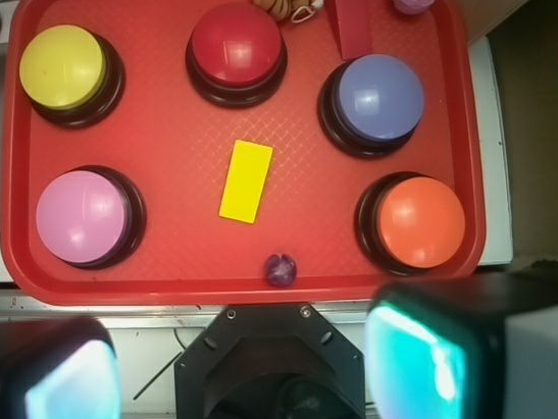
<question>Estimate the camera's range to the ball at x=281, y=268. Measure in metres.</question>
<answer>The ball at x=281, y=268 sits about 0.260 m away.</answer>
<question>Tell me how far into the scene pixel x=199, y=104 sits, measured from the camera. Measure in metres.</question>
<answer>It's about 0.287 m away.</answer>
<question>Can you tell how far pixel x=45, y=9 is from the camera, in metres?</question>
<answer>Pixel x=45, y=9 sits about 0.276 m away.</answer>
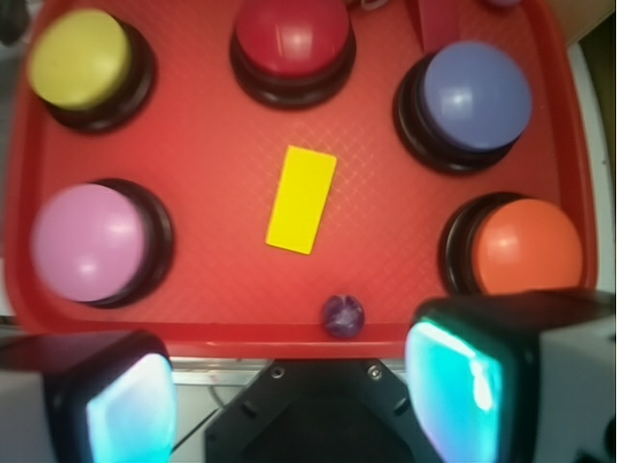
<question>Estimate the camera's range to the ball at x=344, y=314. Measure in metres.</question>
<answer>The ball at x=344, y=314 sits about 0.185 m away.</answer>
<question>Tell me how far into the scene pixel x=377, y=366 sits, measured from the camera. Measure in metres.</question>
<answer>It's about 0.190 m away.</answer>
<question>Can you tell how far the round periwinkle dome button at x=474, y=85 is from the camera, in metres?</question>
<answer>The round periwinkle dome button at x=474, y=85 sits about 0.182 m away.</answer>
